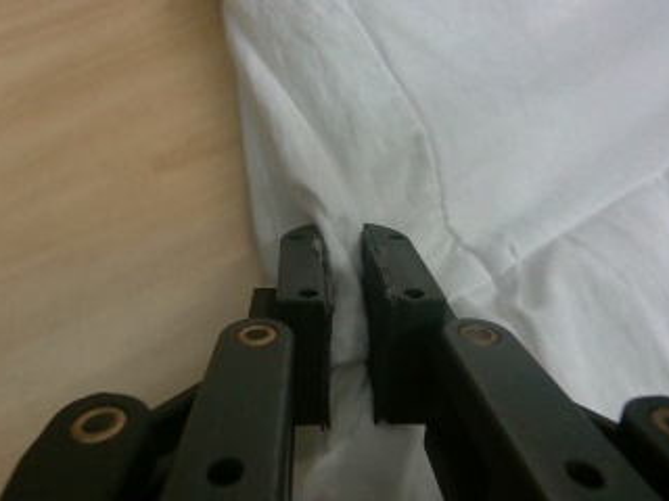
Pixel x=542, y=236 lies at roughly 0.11 m from the camera.
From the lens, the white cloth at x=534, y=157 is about 0.12 m away.
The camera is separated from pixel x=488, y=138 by 0.12 m.
